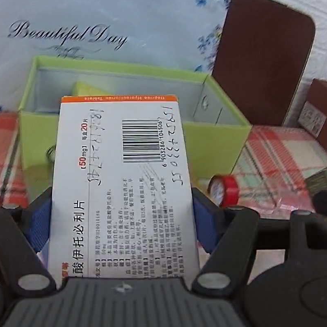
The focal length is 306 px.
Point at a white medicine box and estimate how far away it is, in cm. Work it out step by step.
Location: (123, 177)
Opposite edges: (52, 188), (191, 188)
Size in pixels = 191 − 52 = 139 px
Actual size ≈ 6.1 cm
Distance from the camera = focal length × actual size ÷ size in pixels = 306 × 6.1 ÷ 139 = 13.4 cm
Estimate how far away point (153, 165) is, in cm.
14.0
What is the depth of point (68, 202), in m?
0.128
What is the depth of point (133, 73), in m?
0.472
